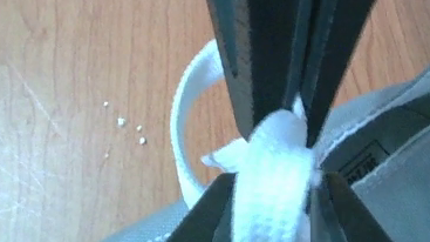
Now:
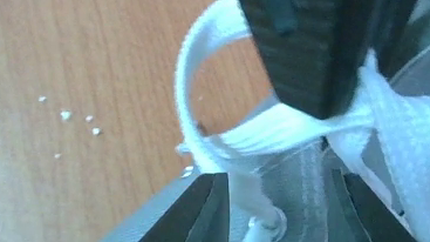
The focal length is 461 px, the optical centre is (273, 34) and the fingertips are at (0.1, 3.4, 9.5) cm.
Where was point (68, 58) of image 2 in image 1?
[134, 72]
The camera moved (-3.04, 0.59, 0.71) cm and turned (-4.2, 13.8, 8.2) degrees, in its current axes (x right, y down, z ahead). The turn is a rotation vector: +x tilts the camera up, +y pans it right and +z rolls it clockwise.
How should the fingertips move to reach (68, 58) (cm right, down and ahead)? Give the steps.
Match in image 1: (134, 72)
Lens distortion: small
With the camera's turn undone = (134, 72) rotated by (4.2, -13.8, -8.2) degrees = (8, 70)
Shift in x = 8 - 68 = -60 px
Pixels from centre = 8 - 273 = -265 px
Depth = (focal length * move right - pixels from centre * move ahead) / shift = (461 * (-3.04) - (-265) * 0.71) / (-60) = (-1401.44 - (-188.15)) / (-60) = -1213.29 / (-60) = 20.2 cm
Right of the camera = (x - centre x) * depth / focal length = (68 - 273) * 20.2 / 461 = -9.0 cm
Down from the camera = (y - centre y) * depth / focal length = (58 - 34) * 20.2 / 461 = 1.1 cm
Offset = (right, down, depth) - fingertips = (-9.0, 1.1, 20.2) - (0.1, 3.4, 9.5) = (-9.1, -2.3, 10.7) cm
Between the fingers? no
